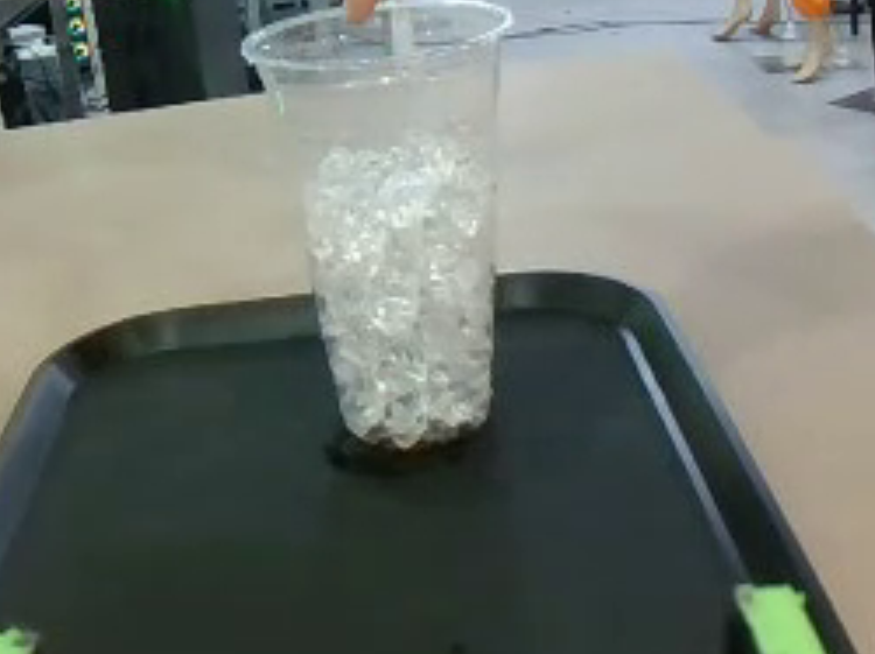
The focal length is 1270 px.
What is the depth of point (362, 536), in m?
0.38
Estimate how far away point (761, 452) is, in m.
0.39
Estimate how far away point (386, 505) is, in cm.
39.5
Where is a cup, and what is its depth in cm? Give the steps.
Pixel: (386, 99)
Edges: (372, 19), (482, 424)
Span in pixels = sqrt((482 - 372)**2 + (424 - 19)**2) = 420 px
Physical span ~ 14.3 cm
Depth = focal length * physical span / span in pixels = 1270 * 14.3 / 420 = 43.2 cm
